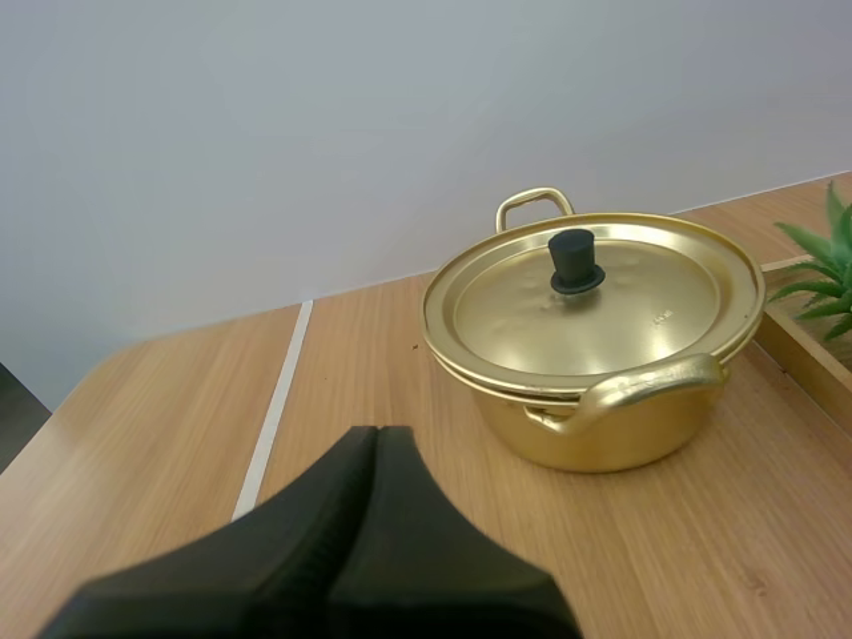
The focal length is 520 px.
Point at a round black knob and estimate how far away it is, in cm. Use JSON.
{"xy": [578, 273], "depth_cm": 25.9}
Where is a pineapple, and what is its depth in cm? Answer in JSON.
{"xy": [830, 252], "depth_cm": 26.4}
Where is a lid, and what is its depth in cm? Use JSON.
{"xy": [626, 292], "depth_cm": 25.2}
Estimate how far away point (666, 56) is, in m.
0.394
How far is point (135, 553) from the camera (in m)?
0.292
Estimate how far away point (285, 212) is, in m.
0.454
